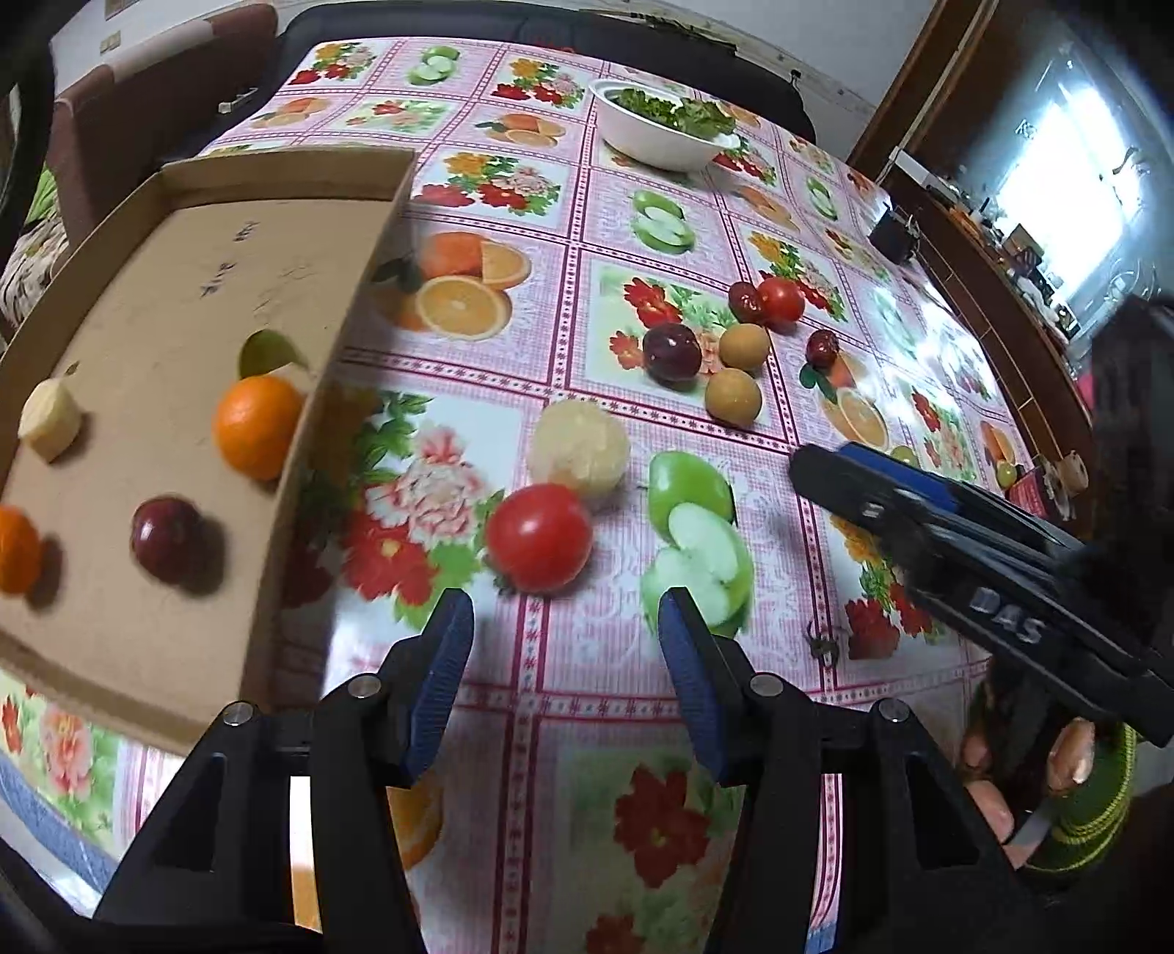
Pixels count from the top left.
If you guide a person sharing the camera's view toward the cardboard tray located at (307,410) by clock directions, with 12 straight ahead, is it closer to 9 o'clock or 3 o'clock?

9 o'clock

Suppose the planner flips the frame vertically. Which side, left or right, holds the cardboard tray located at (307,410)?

left

